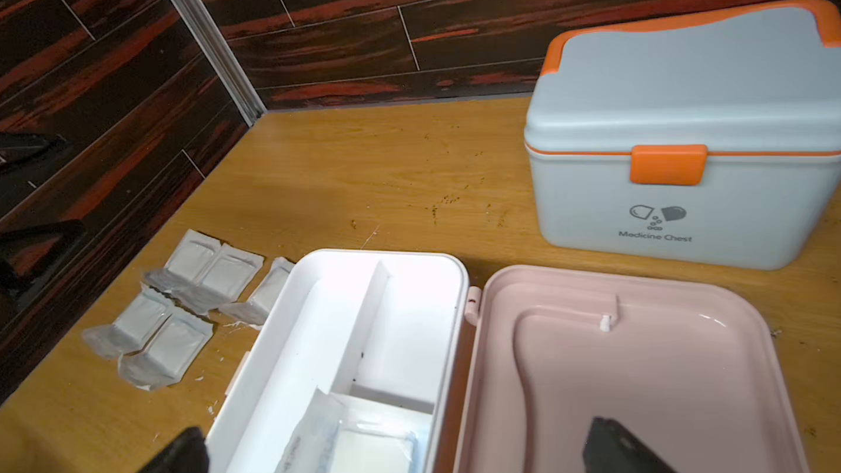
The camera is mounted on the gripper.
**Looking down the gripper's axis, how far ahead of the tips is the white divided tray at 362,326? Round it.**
To be level with the white divided tray at 362,326, the gripper must still advance 17 cm.

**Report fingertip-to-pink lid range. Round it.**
Straight-line range from the fingertips to the pink lid: 22 cm.

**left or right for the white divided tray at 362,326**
From the hand's current position, the white divided tray at 362,326 is to the left.

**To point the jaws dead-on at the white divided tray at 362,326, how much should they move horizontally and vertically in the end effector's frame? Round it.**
In the gripper's own frame, pointing the fingers straight at the white divided tray at 362,326 calls for a shift of 2 cm to the left and 11 cm down.

